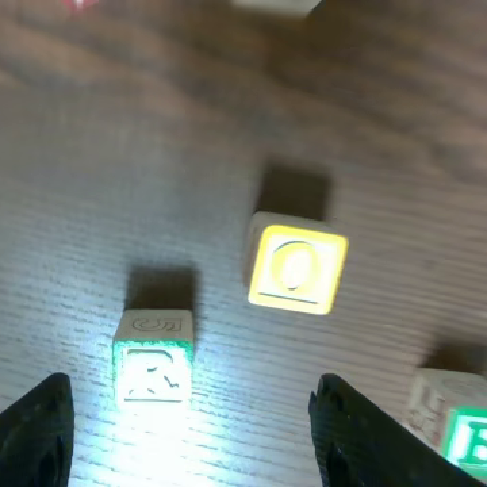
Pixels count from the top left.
**To centre the cube near (x=153, y=340), which direction would be counterproductive to pan, right or left?
A. right
B. left**
A. right

**After a horizontal mirror of the image, is the block near (x=470, y=421) found to the left or right of the cube near (x=153, y=340)?
A. left
B. right**
A. left

